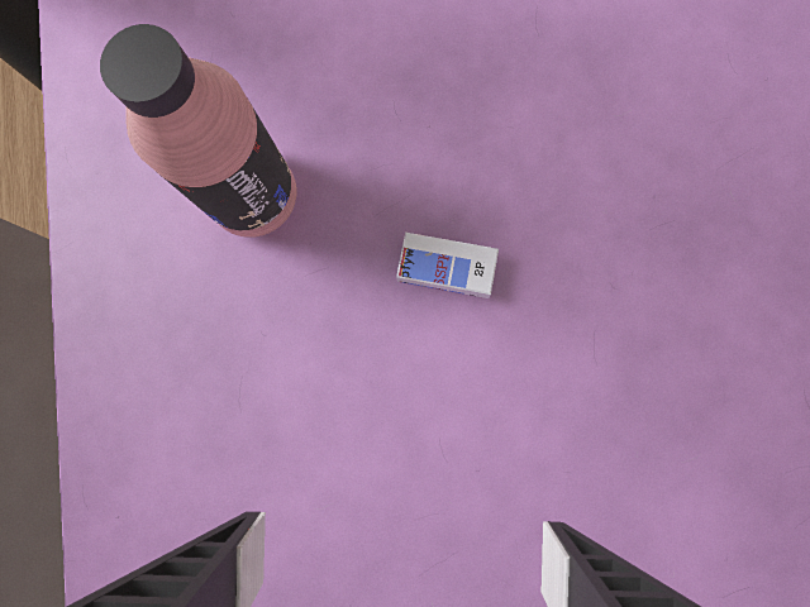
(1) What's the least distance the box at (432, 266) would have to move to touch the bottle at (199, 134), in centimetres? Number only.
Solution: 7
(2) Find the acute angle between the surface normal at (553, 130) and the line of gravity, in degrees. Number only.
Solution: 0
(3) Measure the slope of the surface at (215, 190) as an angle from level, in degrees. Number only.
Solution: 90
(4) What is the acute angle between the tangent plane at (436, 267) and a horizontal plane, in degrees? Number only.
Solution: 0
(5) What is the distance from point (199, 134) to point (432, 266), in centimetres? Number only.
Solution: 14
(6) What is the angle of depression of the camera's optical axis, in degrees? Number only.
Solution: 81
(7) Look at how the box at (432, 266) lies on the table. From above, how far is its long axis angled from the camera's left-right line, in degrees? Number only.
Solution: 11
